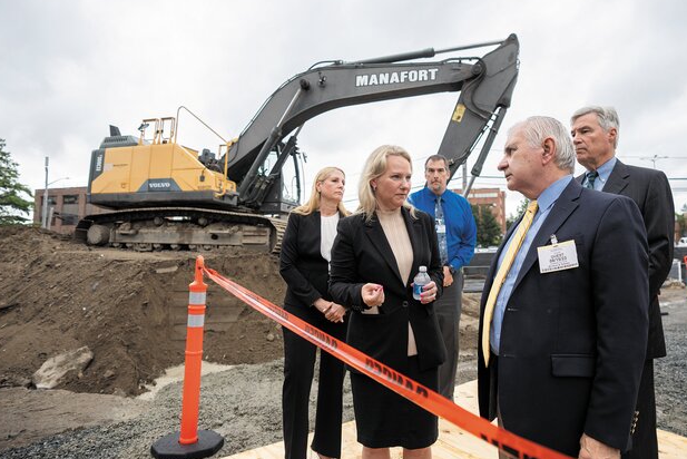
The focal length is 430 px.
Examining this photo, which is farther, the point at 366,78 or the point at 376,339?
the point at 366,78

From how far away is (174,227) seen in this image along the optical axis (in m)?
11.0

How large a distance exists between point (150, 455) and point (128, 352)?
9.55 feet

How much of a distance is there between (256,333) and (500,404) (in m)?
6.11

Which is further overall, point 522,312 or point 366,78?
point 366,78

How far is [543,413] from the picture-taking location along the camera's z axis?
4.16 ft

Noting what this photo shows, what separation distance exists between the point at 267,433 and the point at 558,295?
339 centimetres

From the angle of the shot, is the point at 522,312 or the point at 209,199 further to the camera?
the point at 209,199

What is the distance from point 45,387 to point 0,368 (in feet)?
3.51

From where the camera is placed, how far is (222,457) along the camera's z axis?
11.6ft

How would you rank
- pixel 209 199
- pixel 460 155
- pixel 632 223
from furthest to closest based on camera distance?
pixel 209 199, pixel 460 155, pixel 632 223

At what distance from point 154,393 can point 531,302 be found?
5348 millimetres

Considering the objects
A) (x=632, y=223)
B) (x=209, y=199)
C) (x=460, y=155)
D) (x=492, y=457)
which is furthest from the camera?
(x=209, y=199)

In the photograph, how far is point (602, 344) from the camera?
3.91 ft

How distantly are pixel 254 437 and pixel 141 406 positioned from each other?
1798mm

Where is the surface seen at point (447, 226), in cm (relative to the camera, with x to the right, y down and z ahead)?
(90, -3, 365)

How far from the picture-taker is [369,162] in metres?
2.31

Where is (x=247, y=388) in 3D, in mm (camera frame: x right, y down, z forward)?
(-1099, 1865, 5384)

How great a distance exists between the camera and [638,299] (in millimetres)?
1179

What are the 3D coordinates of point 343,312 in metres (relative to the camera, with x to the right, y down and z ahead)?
(0.01, 0.49, 2.62)

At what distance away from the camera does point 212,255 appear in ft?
28.8

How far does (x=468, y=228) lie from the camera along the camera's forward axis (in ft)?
12.2

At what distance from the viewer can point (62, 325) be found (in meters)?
6.96
